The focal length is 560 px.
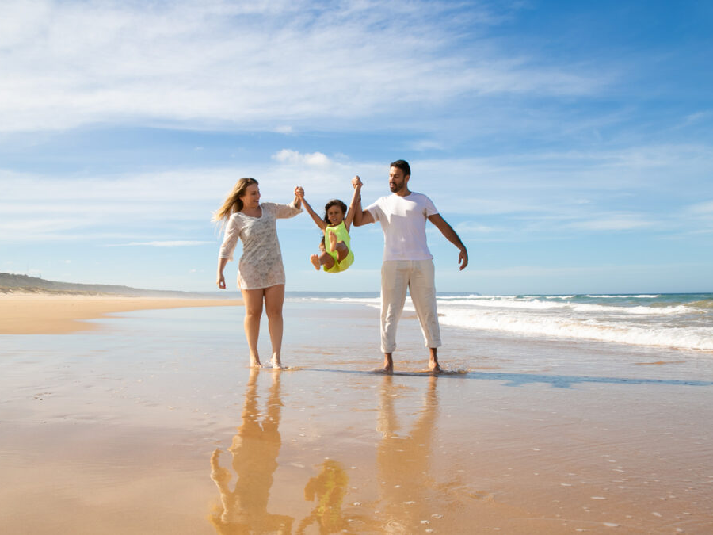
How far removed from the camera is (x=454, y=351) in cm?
731

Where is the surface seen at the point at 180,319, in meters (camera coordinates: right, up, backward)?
(-4.42, -1.29, -13.92)

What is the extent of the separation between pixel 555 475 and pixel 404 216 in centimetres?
325

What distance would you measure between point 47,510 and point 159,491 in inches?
15.1

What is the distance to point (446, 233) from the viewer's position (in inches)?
216

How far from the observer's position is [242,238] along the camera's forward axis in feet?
18.9

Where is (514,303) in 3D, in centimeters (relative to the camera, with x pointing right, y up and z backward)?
(991, -224, -3547)

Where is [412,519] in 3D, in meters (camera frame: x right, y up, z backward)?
(0.19, -0.88, -1.96)

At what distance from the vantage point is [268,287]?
5710 millimetres

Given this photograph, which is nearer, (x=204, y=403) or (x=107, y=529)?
(x=107, y=529)

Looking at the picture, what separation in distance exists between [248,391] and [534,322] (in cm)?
887

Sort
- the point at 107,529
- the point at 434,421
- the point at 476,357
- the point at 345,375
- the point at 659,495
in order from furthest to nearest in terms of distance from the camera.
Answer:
the point at 476,357 → the point at 345,375 → the point at 434,421 → the point at 659,495 → the point at 107,529

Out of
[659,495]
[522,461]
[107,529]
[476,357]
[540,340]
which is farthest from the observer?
[540,340]

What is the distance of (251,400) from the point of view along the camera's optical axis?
3870 millimetres

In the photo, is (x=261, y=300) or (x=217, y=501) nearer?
(x=217, y=501)

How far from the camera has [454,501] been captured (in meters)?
2.12

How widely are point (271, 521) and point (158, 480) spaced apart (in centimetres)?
61

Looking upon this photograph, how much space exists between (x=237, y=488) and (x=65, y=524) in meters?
0.62

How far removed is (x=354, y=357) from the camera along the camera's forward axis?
256 inches

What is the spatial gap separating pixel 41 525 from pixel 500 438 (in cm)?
216

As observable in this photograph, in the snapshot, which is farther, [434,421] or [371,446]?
[434,421]

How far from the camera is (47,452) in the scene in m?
2.58

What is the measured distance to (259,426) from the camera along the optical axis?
317cm
